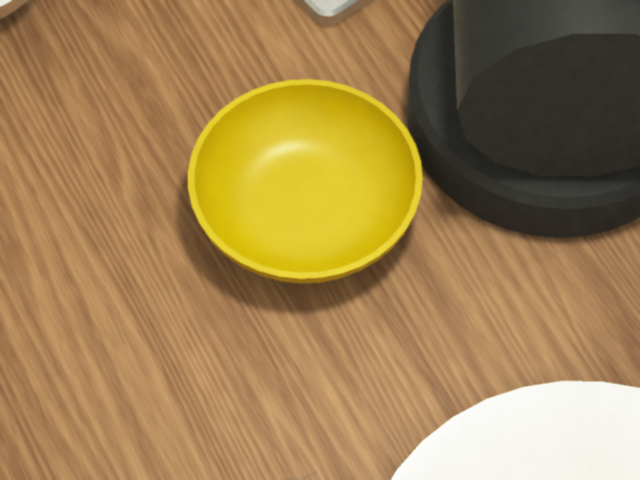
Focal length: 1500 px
1. Could you work out the distance between the spot at column 236, row 237 and the bowl located at column 305, row 180 in millimetres? Use a full sentence.
Measured point to point, the spot at column 236, row 237 and the bowl located at column 305, row 180 are 48 mm apart.
2. In three-dimensional space, how far apart are the spot at column 193, row 331 and the spot at column 164, row 187 in millimetres? Use a full sentence.
Taking depth into account, the spot at column 193, row 331 and the spot at column 164, row 187 are 80 mm apart.
3. What distance separates the spot at column 143, row 122 from the spot at column 319, row 155 in millimetres? Use a full sentence.
From the spot at column 143, row 122 to the spot at column 319, row 155 it is 91 mm.
4. Estimate the distance from the camera to the bowl located at column 305, row 180. (Unit: millimetres) Use a full sentence.
In this image, the depth of the bowl located at column 305, row 180 is roughly 734 mm.
